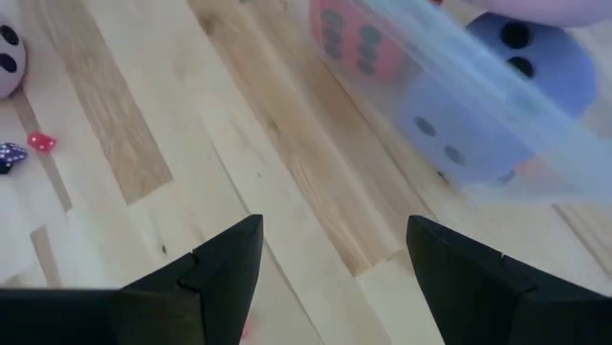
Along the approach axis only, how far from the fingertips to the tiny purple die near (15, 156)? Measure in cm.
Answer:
16.8 cm
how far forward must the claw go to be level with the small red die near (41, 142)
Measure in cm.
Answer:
17.2 cm
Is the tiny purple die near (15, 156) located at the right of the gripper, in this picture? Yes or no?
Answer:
No
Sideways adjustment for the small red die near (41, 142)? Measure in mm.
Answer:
Left: 248 mm
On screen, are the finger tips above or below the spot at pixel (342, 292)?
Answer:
Above
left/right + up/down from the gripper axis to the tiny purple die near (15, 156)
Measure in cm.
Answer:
Left: 27.2 cm, then down: 2.8 cm
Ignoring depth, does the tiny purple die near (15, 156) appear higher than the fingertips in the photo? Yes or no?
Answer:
Yes
